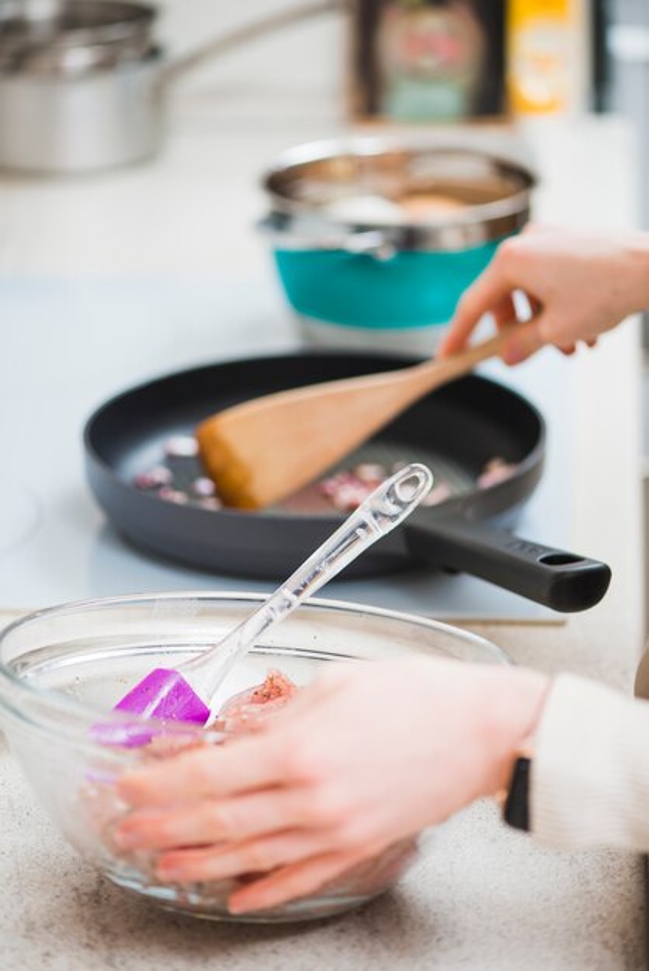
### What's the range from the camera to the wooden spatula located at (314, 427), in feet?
5.1ft.

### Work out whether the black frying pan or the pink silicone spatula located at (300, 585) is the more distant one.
The black frying pan.

